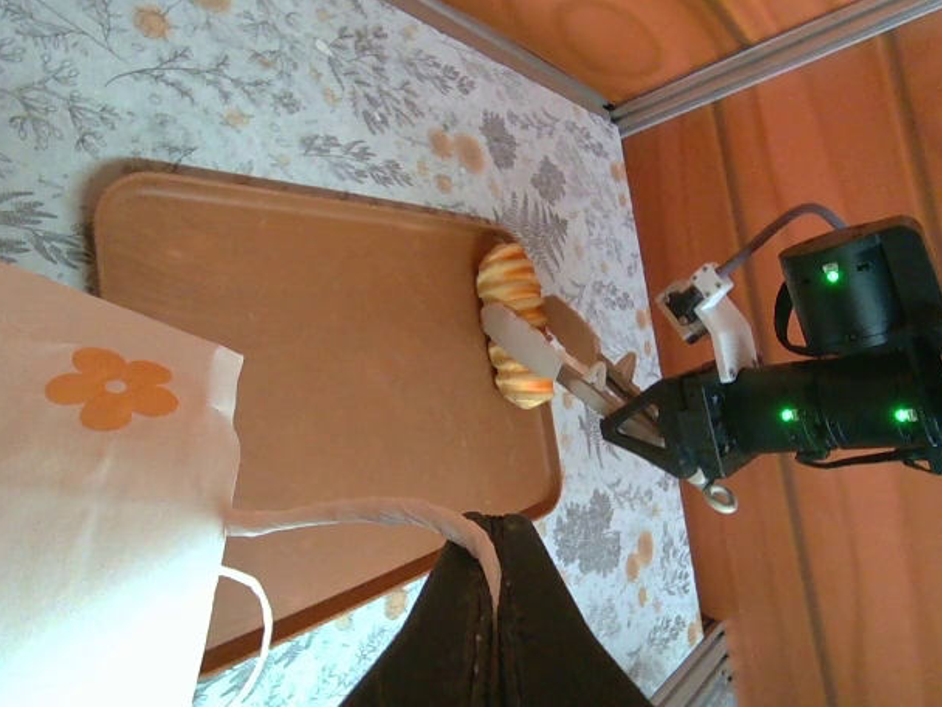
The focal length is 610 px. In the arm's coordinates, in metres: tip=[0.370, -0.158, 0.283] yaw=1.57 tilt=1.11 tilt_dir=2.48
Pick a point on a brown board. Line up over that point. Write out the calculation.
Brown board: at (293, 321)
Going straight down, the gripper lands at: (7, 538)
Offset right in the picture ≈ 0.126 m
Offset up in the picture ≈ 0.134 m
Picture right, in the arm's axes = (cos(yaw), sin(yaw)) = (cos(1.57), sin(1.57)) = (0.001, 1.000)
Picture up, in the arm's axes = (-sin(yaw), cos(yaw)) = (-1.000, 0.001)
Move = offset right × picture right + offset up × picture up = 0.126 × (0.001, 1.000) + 0.134 × (-1.000, 0.001) = (-0.134, 0.126) m
New position = tip + move = (0.370, -0.158) + (-0.134, 0.126) = (0.236, -0.032) m
Length of the move = √((-0.134)² + 0.126²) = 0.184 m
Already lined up (within 0.02 m)? 0.184 ≥ 0.02, so no
